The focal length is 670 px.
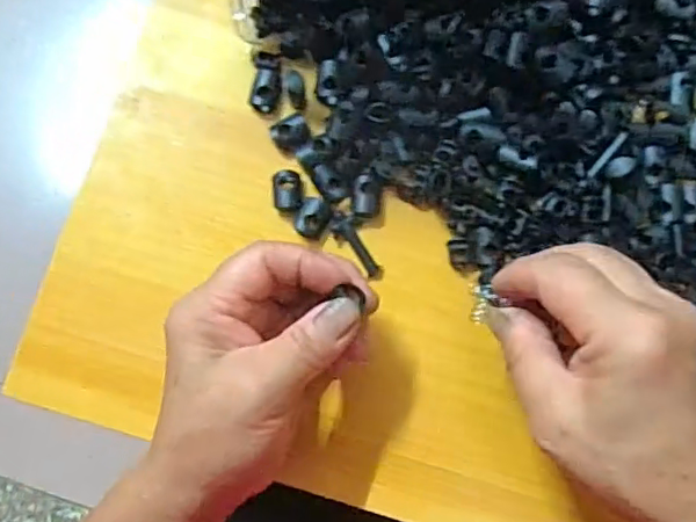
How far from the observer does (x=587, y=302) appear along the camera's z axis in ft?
0.785

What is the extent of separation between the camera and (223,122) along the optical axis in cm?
34.3

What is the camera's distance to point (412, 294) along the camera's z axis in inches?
13.24

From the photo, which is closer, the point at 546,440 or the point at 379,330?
the point at 546,440

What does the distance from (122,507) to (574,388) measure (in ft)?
0.591

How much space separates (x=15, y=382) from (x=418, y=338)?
0.199 m

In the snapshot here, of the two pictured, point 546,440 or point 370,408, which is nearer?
point 546,440

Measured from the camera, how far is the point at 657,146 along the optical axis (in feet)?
1.152

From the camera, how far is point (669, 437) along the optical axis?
0.225 m

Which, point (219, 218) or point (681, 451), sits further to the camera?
point (219, 218)

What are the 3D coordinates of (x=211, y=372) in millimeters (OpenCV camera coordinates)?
(-52, 43, 254)

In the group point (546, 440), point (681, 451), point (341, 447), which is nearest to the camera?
point (681, 451)

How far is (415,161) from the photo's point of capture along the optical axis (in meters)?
0.340

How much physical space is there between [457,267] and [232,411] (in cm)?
14.2

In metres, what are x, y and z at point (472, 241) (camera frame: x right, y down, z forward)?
(0.062, -0.010, 0.336)

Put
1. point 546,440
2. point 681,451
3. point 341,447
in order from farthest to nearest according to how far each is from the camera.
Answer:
point 341,447 > point 546,440 > point 681,451

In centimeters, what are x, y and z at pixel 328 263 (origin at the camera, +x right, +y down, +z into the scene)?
(-0.8, 0.1, 28.1)

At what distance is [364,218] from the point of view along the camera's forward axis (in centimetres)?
34.0

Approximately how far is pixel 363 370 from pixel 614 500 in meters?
0.129

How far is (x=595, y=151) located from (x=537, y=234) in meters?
0.051

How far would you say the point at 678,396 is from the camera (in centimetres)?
22.7

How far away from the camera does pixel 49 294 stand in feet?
1.088

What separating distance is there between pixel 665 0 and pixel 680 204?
0.339 ft
